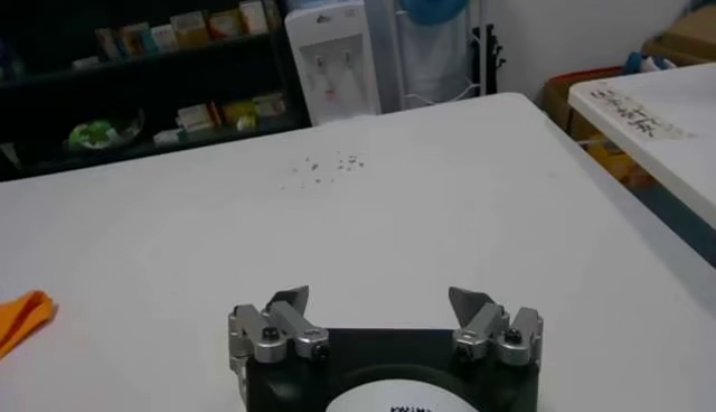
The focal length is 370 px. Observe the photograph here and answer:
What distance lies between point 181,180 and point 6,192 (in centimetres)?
38.7

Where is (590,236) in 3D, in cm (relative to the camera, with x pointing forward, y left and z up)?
(31.9, -20.0, -2.6)

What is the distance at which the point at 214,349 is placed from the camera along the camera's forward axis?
29.6 cm

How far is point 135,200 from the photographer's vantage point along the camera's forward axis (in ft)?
1.780

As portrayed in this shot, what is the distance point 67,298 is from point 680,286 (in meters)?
0.558

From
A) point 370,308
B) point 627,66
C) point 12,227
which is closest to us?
point 370,308

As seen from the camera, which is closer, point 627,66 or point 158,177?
point 158,177

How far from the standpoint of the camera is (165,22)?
165.8 cm

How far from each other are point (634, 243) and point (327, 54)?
1.297m

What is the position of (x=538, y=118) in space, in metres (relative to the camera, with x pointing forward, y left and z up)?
(0.515, -0.249, 0.126)

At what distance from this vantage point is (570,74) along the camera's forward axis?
5.902 feet

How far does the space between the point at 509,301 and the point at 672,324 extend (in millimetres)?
102

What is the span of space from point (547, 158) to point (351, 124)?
31.5 cm

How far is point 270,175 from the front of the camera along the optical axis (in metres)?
0.527

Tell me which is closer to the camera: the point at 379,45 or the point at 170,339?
the point at 170,339

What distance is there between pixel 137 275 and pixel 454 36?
170.9 cm

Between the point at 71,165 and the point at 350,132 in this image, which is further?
the point at 71,165

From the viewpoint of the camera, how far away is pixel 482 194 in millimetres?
399

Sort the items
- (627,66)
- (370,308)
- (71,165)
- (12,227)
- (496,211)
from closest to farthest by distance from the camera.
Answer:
1. (370,308)
2. (496,211)
3. (12,227)
4. (627,66)
5. (71,165)

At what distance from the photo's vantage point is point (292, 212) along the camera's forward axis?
1.441 ft

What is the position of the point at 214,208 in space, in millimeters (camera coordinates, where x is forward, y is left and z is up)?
(482, 195, -2)

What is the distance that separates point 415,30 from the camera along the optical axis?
1.688 meters

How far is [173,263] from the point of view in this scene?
399 millimetres
